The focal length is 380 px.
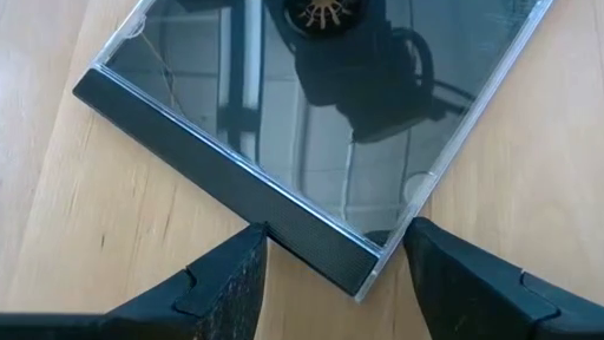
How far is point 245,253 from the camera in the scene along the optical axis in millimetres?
83

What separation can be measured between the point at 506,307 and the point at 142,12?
156mm

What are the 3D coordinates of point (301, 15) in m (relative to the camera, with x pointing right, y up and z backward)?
(0.000, 0.056, -0.138)

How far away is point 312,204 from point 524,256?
0.062 meters

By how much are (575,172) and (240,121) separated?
4.08 inches

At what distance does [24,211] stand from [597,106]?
0.643ft

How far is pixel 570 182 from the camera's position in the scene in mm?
110

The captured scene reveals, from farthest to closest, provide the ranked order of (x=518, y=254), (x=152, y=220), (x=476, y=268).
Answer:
(x=152, y=220), (x=518, y=254), (x=476, y=268)

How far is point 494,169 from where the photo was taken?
11.4 cm

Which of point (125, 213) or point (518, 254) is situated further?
point (125, 213)

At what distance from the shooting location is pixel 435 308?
87 mm

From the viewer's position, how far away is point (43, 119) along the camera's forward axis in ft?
0.485

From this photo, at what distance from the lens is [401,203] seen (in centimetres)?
11.7

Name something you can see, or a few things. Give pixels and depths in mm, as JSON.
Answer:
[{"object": "dark jewel case", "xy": [325, 98], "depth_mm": 130}]

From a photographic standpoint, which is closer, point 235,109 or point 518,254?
point 518,254

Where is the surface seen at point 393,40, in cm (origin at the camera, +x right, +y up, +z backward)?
(3.1, 4.4, -13.1)

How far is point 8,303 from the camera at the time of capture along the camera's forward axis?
0.131 m

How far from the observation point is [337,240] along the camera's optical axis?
0.117 metres
